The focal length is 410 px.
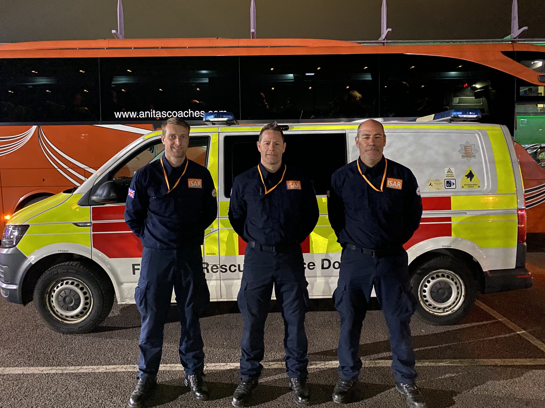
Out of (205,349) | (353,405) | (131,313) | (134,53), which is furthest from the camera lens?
(134,53)

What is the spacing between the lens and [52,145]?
24.7 ft

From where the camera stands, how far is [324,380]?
3.33m

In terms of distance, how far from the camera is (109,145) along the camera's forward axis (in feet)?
24.8

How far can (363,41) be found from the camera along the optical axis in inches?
314

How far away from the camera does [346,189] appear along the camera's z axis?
3068mm

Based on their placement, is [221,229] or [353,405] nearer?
[353,405]

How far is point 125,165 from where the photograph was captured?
432cm

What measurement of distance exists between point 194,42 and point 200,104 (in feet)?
4.07

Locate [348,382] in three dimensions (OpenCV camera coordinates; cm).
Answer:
(56, 132, 302)

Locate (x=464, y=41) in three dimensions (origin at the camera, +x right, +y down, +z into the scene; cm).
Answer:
(381, -323, 812)

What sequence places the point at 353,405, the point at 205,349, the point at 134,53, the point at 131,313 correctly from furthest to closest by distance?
the point at 134,53
the point at 131,313
the point at 205,349
the point at 353,405

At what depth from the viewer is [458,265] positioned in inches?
171

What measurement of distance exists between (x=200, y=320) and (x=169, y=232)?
2.05 m

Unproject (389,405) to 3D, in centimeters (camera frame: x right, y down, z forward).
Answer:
(84, 145, 295)

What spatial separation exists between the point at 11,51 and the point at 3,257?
521 cm

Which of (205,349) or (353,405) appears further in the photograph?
(205,349)

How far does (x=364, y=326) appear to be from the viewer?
4.47 metres

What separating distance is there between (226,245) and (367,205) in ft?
5.73

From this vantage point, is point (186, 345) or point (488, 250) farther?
point (488, 250)

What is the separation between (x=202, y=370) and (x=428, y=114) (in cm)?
663

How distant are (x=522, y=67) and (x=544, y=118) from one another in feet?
3.48

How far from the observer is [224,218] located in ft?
13.7
